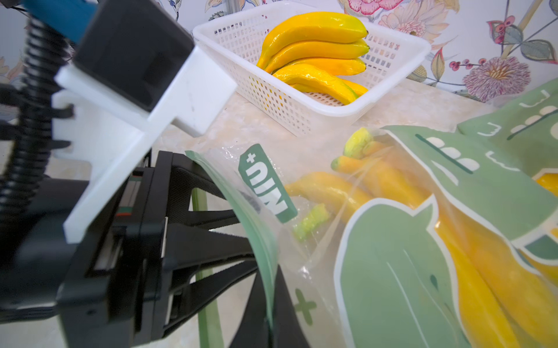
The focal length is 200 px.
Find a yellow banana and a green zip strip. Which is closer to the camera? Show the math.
Yellow banana: pixel (334, 27), depth ≈ 31.1 cm
Green zip strip: pixel (210, 334), depth ≈ 18.5 cm
Compare the depths: 18.5 < 31.1
Answer: green zip strip
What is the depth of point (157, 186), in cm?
11.0
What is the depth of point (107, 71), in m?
0.06
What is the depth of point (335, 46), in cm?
33.3
